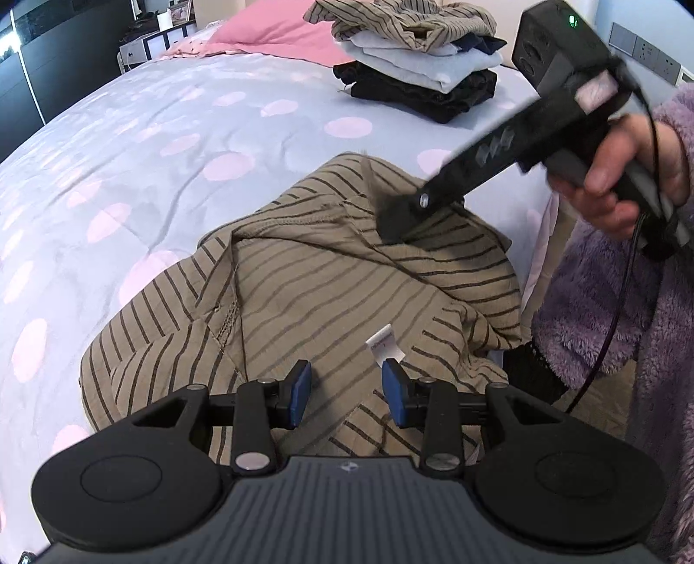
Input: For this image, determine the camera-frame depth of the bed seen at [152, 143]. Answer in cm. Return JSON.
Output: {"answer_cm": 44.8}
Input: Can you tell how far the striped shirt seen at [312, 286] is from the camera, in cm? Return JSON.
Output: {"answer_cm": 19.9}
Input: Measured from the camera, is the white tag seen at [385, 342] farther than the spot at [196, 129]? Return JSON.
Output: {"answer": false}
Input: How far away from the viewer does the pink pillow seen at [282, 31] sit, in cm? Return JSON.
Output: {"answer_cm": 74.2}
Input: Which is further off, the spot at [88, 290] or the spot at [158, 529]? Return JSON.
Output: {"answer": "spot at [88, 290]"}
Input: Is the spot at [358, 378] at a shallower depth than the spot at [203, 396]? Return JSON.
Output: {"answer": false}
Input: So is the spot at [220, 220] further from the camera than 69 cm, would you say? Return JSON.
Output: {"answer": false}
